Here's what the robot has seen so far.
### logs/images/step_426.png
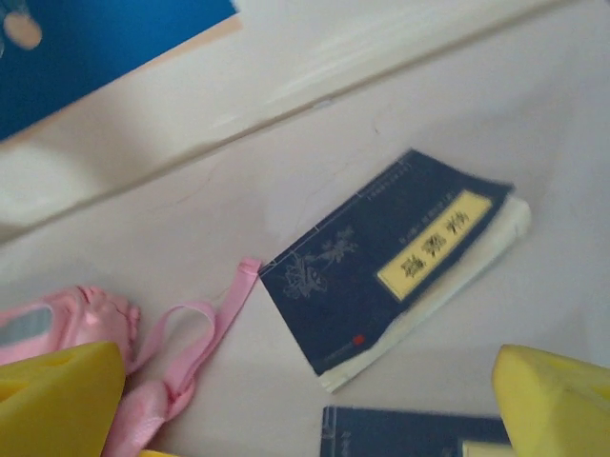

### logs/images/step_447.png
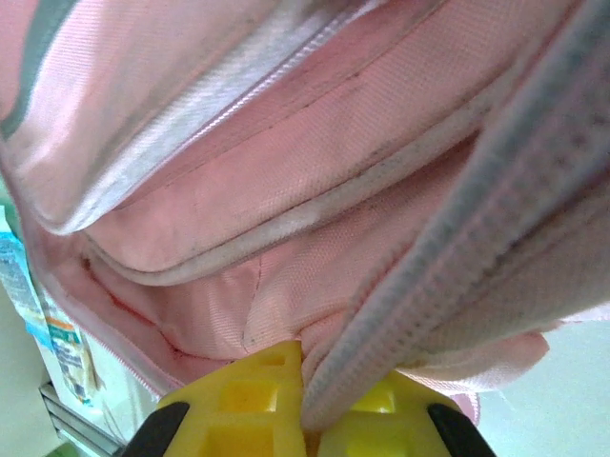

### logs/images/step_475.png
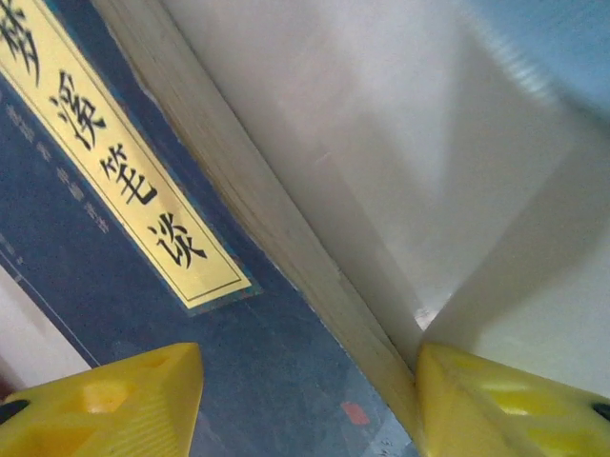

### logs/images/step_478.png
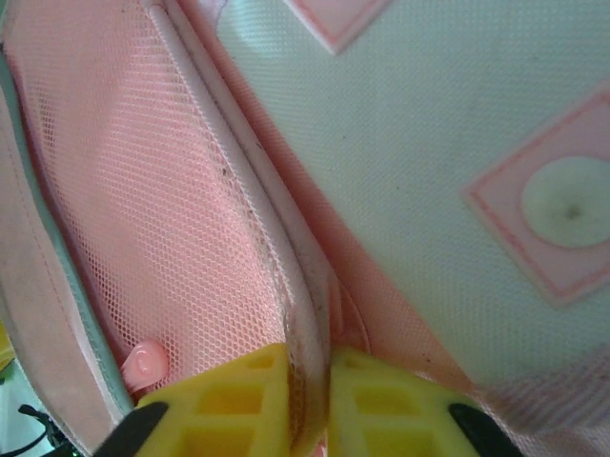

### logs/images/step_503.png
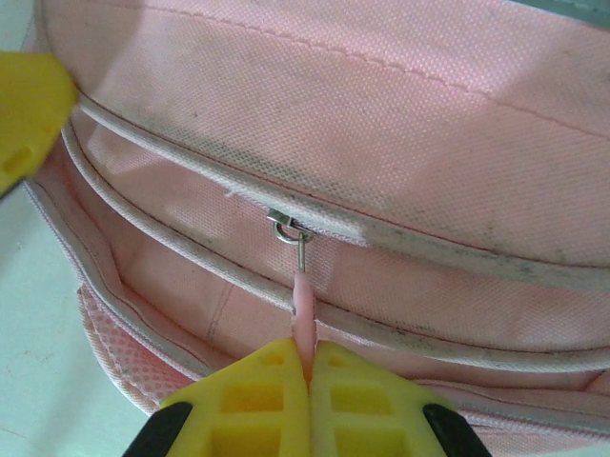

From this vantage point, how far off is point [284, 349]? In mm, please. 86
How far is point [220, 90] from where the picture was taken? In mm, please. 101
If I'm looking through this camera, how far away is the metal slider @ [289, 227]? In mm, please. 103
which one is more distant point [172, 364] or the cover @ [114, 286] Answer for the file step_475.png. cover @ [114, 286]
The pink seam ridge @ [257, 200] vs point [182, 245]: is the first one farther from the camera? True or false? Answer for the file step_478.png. false
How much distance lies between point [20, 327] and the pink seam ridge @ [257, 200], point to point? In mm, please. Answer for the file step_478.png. 155
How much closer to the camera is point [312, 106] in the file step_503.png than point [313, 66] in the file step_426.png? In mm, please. 371
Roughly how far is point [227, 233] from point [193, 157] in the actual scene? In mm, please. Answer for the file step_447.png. 29
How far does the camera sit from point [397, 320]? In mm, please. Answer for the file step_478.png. 88
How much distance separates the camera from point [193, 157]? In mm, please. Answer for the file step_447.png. 125
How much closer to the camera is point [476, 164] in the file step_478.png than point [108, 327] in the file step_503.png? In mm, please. 72
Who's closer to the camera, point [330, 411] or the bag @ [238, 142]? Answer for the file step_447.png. point [330, 411]
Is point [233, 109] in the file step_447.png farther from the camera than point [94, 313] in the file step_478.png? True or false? false
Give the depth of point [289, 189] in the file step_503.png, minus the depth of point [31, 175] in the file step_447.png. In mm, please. -58
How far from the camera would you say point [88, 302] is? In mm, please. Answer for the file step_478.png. 145
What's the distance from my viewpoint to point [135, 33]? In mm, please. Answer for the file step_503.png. 114
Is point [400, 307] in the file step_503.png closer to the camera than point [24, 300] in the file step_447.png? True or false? true
